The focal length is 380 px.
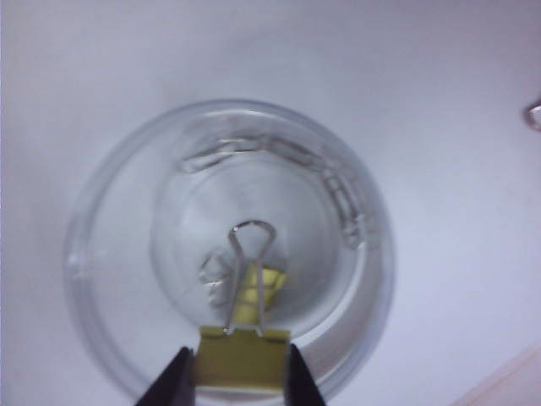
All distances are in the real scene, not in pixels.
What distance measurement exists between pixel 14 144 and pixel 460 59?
21.0 cm

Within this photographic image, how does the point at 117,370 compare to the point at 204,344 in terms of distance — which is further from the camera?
the point at 117,370

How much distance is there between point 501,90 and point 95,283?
0.207 meters

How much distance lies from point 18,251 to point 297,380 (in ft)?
0.549

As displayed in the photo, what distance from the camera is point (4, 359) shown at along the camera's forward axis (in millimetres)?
188

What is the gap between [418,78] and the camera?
0.569 feet

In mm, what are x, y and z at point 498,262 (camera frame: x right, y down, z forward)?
(100, 27, 175)

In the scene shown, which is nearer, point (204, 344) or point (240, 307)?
point (204, 344)

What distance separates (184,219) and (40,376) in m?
0.106

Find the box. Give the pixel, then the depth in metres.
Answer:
(94, 228), 0.184 metres

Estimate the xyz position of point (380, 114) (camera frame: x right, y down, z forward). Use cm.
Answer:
(4.7, -4.1, 17.5)

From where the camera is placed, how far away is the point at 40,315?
187mm

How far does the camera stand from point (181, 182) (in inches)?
7.09

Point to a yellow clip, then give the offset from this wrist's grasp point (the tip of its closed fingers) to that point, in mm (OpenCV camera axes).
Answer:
(241, 359), offset (-1, 5, 11)

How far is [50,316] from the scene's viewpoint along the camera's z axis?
0.612 feet

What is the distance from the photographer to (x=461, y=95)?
17.3 centimetres

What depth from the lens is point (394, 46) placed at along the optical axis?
0.173 m

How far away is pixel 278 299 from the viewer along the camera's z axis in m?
0.180
